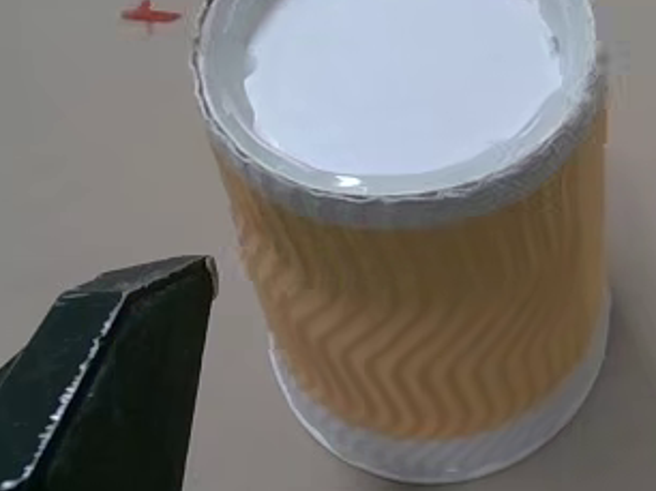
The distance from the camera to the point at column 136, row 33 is 0.24 m.
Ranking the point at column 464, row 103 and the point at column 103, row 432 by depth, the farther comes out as the point at column 464, row 103.
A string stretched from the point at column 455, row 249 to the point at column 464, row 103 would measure 0.02 m.
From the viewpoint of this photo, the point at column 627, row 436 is 0.16 m away.
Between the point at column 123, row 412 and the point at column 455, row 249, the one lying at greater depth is the point at column 455, row 249.
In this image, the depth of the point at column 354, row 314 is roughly 0.12 m.
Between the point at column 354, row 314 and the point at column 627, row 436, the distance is 0.07 m.
